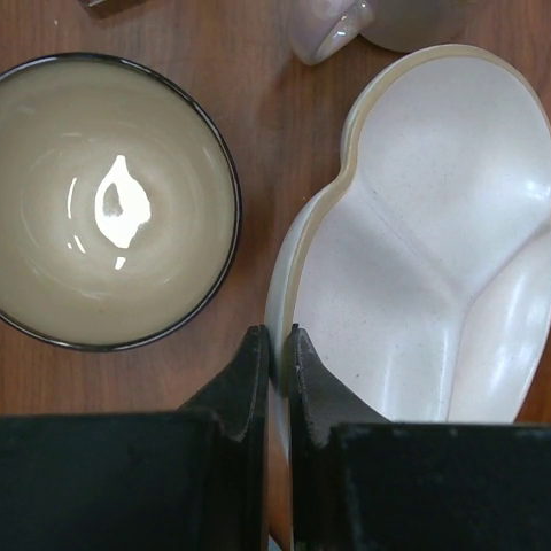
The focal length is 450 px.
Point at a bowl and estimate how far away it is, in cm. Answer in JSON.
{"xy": [85, 201], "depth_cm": 24.7}
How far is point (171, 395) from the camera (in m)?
0.278
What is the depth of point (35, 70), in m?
0.188
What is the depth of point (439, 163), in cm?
18.8
